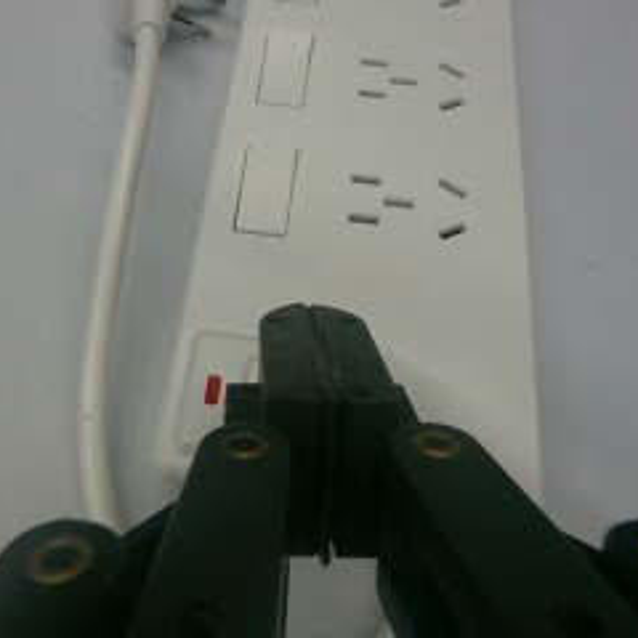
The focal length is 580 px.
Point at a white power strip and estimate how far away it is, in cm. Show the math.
Position in the image: (365, 203)
Endpoints: (198, 248), (525, 248)
Size in the image = 525 − 198 = 327 px
Real size ≈ 8.4 cm
Depth = focal length × real size ÷ size in the image = 580 × 8.4 ÷ 327 = 14.9 cm
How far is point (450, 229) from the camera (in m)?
0.15
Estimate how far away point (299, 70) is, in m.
0.17
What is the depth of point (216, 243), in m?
0.15
